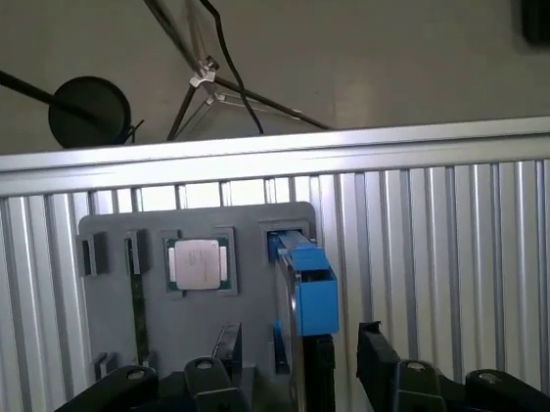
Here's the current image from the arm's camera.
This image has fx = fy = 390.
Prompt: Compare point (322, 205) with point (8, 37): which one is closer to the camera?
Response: Point (322, 205).

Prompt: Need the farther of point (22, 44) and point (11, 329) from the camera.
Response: Point (22, 44).

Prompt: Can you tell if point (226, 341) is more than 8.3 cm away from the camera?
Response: Yes.

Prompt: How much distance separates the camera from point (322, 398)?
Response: About 18.8 cm.

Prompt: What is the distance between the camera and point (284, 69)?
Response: About 115.3 cm.

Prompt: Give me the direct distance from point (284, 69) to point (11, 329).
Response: About 100.1 cm.

